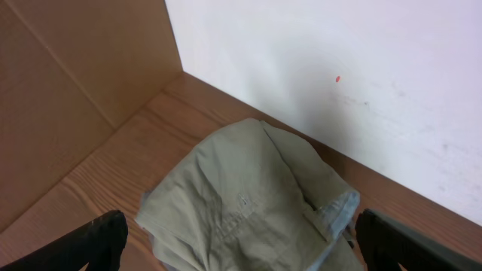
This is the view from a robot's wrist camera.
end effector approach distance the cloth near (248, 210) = 0.217 meters
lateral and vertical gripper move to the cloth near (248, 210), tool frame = right 0.009 meters and down 0.197 meters
